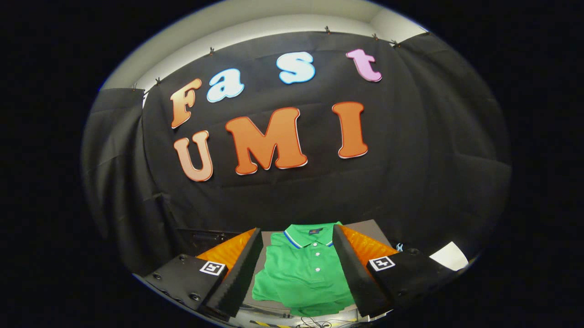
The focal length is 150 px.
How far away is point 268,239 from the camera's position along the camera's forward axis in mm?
408

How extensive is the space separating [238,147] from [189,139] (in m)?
0.352

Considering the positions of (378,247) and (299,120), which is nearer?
(378,247)

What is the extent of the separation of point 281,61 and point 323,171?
2.373ft

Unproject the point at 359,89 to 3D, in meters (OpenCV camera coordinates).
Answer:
(0.330, -0.481, 0.613)

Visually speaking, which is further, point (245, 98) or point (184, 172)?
point (184, 172)

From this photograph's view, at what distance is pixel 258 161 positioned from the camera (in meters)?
0.710

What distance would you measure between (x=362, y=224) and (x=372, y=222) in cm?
3.3

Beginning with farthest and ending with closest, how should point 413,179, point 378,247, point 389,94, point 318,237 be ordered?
point 413,179 > point 389,94 > point 318,237 > point 378,247

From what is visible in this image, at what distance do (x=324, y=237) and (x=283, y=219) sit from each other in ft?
1.640

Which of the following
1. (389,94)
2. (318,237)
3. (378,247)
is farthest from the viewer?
(389,94)

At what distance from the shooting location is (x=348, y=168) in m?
0.718

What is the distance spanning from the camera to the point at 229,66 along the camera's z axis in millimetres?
603

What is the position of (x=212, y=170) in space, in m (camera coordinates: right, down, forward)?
(-0.464, 0.000, 0.741)

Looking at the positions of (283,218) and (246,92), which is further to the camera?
(283,218)

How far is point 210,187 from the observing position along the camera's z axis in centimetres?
77.2

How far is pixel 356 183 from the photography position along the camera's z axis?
2.419ft

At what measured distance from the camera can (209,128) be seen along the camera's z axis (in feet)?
2.237

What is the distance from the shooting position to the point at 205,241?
451mm

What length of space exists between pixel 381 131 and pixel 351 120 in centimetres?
17.6

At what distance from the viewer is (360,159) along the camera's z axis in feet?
2.312

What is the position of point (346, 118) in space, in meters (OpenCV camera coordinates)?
(0.245, -0.288, 0.655)

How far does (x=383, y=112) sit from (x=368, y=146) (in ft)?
0.775
